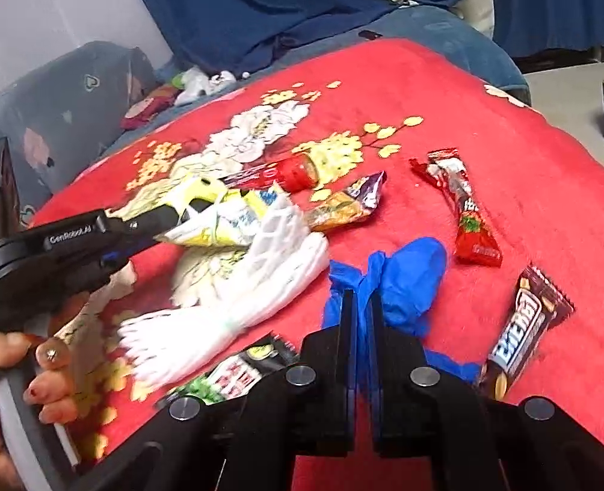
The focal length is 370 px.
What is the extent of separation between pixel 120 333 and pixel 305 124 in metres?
0.295

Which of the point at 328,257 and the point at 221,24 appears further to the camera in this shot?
the point at 221,24

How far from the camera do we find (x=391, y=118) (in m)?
0.333

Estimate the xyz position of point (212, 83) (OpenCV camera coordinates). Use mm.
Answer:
(-346, -577, 1229)

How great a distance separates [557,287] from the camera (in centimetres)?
15.1

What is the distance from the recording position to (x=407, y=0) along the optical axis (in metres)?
1.180

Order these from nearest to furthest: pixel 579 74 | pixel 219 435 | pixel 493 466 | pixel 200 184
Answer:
pixel 493 466 < pixel 219 435 < pixel 200 184 < pixel 579 74

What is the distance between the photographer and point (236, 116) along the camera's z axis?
500 millimetres

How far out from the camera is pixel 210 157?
43.6cm

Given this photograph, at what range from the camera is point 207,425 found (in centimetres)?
7.1

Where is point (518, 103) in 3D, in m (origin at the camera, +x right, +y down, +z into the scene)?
(0.197, -0.130, 0.278)

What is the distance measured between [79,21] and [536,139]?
2177 millimetres

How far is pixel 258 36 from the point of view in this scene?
1.336 metres

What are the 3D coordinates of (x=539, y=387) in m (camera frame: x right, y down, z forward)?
(0.097, 0.063, 0.124)

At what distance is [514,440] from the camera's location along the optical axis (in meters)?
0.061

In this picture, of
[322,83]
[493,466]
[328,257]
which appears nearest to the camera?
[493,466]

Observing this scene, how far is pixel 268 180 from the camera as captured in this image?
0.991ft

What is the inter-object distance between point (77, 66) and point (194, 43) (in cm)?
59.6

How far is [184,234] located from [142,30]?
1.825m

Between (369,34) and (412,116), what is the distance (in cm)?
93.3

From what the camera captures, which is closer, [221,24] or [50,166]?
[50,166]

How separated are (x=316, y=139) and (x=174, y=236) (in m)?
0.180

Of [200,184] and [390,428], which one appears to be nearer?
[390,428]
